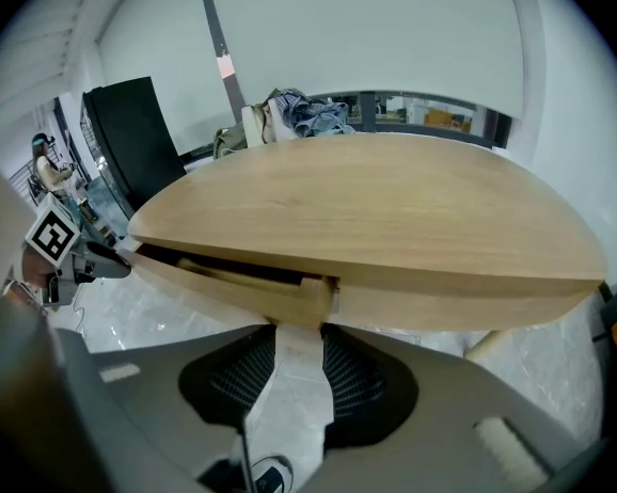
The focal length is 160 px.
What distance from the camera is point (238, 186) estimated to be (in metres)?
0.199

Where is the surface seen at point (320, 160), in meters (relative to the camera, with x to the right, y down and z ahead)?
(0.020, -0.131, 0.229)

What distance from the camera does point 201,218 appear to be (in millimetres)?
146

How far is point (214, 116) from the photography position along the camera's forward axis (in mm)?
847

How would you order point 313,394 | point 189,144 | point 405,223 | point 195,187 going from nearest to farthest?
point 405,223
point 195,187
point 313,394
point 189,144

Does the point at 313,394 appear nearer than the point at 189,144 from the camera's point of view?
Yes

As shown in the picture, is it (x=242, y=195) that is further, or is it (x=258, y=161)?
(x=258, y=161)

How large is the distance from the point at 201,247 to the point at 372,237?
0.133 metres

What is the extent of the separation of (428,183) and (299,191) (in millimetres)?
130

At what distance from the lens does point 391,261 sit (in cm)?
8.0

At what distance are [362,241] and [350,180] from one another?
0.093 meters

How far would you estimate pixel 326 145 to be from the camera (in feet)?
1.030

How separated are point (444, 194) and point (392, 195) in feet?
0.170

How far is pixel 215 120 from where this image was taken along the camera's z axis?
2.836ft

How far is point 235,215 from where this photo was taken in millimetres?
139

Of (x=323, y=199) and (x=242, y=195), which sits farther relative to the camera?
(x=242, y=195)

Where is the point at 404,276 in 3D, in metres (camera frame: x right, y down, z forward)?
(0.051, 0.016, 0.080)

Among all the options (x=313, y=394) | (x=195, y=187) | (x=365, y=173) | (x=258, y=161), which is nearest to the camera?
(x=365, y=173)

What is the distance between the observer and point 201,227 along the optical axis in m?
0.128

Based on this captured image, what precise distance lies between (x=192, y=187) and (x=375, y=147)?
32.9 centimetres

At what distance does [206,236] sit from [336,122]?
2.726 feet

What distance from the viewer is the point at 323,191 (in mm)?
147

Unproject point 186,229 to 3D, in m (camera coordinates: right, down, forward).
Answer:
(-0.115, -0.016, 0.128)
